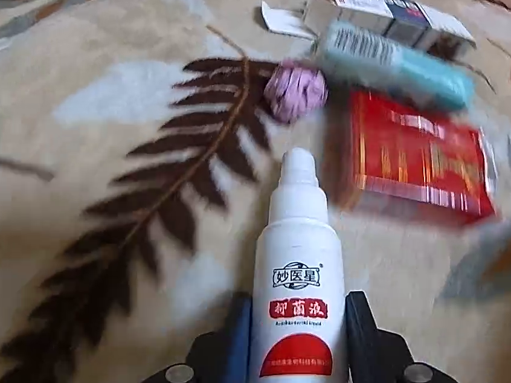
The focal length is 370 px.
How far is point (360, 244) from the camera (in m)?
0.152
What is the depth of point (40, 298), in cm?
10.2
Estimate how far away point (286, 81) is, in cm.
16.4
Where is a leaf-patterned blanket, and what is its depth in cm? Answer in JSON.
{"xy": [51, 147], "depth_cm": 12.7}
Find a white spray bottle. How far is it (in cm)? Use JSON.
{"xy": [299, 359], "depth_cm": 9.4}
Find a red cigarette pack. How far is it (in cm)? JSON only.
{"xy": [414, 166], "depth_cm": 15.7}
